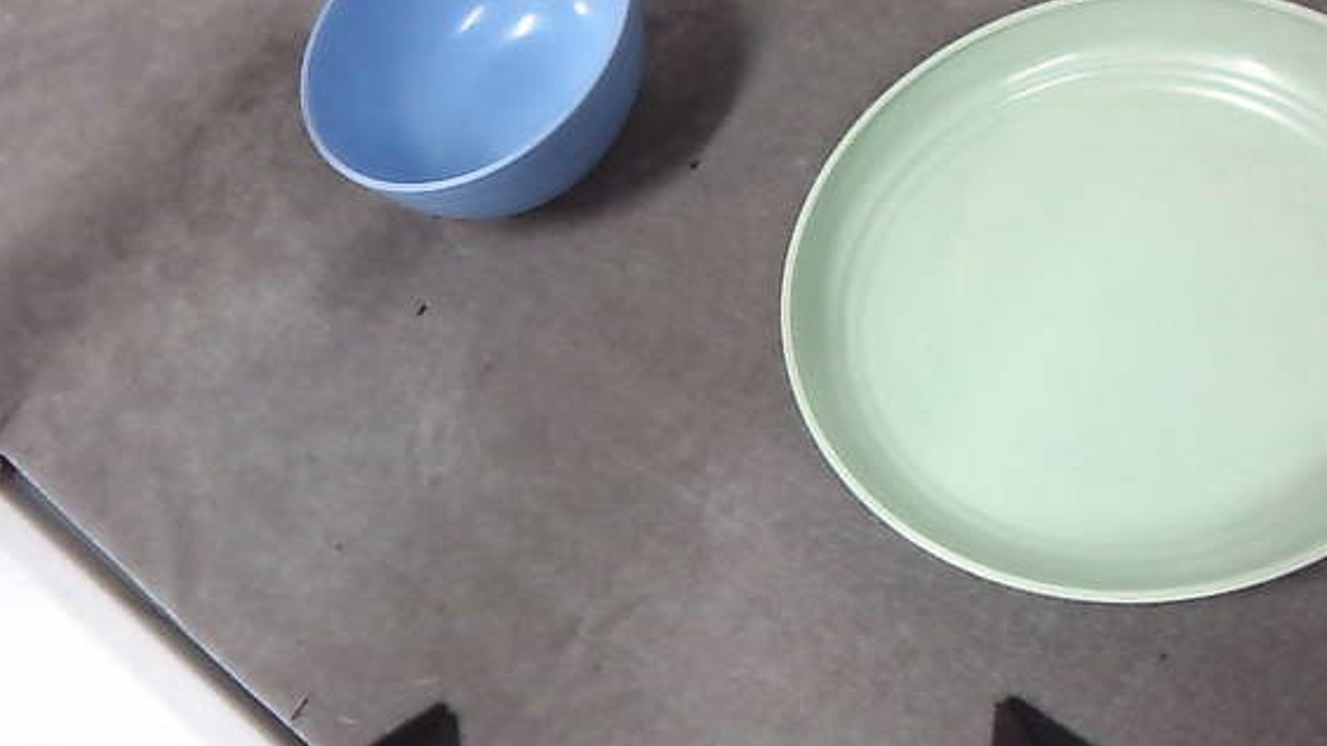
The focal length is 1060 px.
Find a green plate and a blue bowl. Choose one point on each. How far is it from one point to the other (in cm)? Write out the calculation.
Green plate: at (1121, 274), depth: about 33.6 cm
Blue bowl: at (474, 60), depth: about 44.2 cm
Offset in the image plane: about 25.4 cm
Depth offset = 44.2 - 33.6 = 10.6 cm
Distance = sqrt(offset in the image plane^2 + depth offset^2) = sqrt(25.4^2 + 10.6^2) = 27.5 cm
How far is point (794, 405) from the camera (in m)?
0.36
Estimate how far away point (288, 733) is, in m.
0.38
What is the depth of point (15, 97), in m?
0.55
